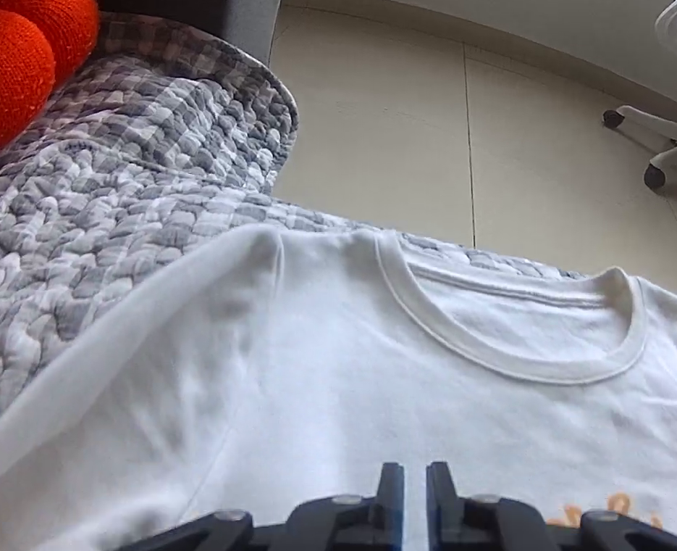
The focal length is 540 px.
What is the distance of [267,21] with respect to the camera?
543 mm

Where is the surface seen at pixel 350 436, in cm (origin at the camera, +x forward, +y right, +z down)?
(19.2, 0.4, 5.8)

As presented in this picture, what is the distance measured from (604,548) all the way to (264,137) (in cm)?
44.8

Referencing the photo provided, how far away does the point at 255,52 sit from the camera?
537mm

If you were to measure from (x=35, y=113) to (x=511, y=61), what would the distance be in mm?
1787

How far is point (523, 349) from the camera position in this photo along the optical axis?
241 millimetres

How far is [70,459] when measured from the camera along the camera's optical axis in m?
0.162

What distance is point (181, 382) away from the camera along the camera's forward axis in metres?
0.181

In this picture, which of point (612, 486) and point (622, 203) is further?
point (622, 203)

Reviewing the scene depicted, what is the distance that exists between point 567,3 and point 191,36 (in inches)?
66.43

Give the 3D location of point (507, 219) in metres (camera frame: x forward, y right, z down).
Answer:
(1.043, 0.334, -0.117)

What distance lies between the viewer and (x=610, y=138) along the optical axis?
57.90 inches

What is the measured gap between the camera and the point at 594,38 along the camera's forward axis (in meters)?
1.687

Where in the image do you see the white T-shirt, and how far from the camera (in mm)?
(420,389), 212 mm

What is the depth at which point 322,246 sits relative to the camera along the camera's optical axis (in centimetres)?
25.5

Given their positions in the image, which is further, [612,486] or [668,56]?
[668,56]

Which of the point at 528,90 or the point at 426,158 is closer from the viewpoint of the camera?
the point at 426,158

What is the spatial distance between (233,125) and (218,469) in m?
0.342
